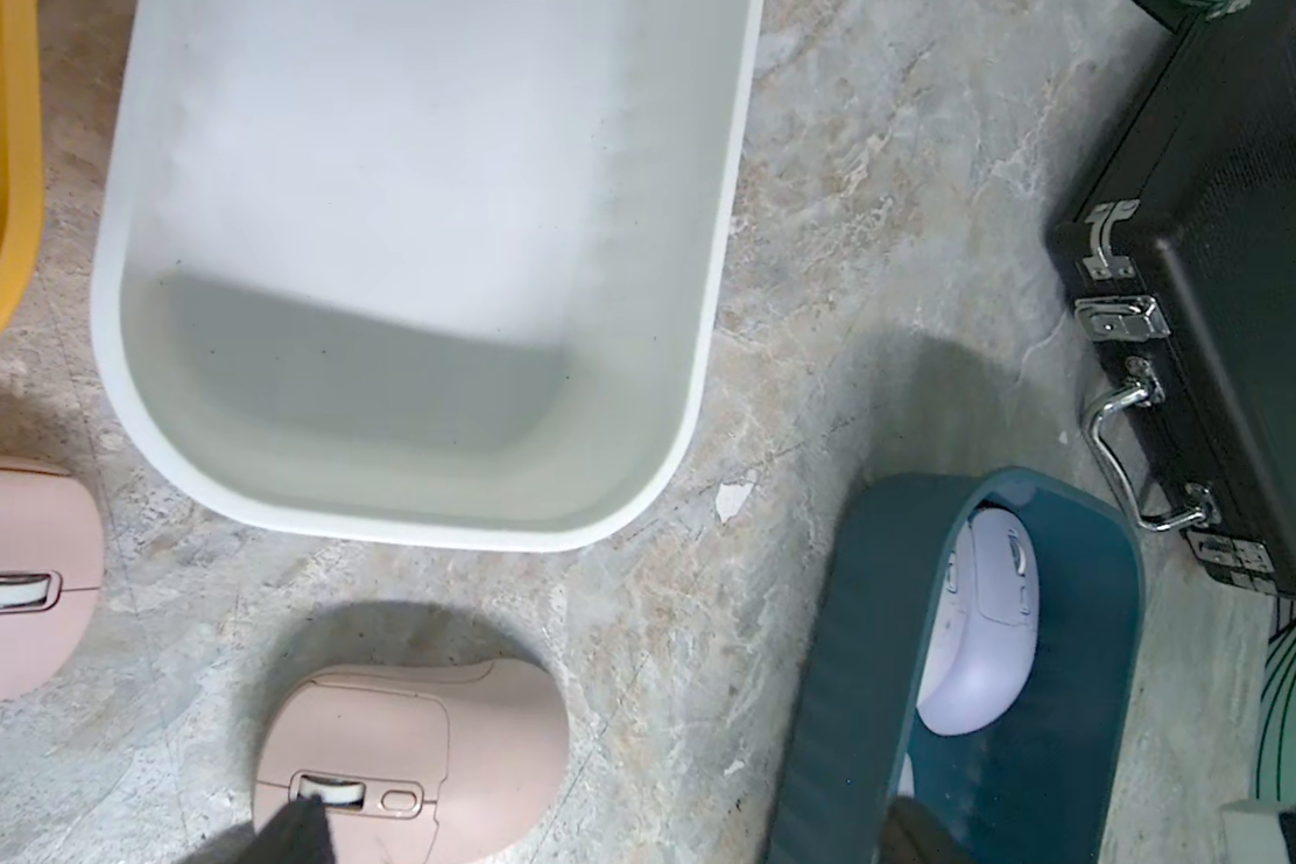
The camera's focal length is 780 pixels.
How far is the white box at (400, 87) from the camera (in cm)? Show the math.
Actual size: about 16.4 cm
Edges: (130, 46), (741, 139)
Size in the image = sqrt((741 - 130)^2 + (139 - 46)^2) = 618 px
Distance = focal length * actual size / size in the image = 780 * 16.4 / 618 = 20.7 cm
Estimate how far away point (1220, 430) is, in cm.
43.6
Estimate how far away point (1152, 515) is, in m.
0.49
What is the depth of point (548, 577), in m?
0.29
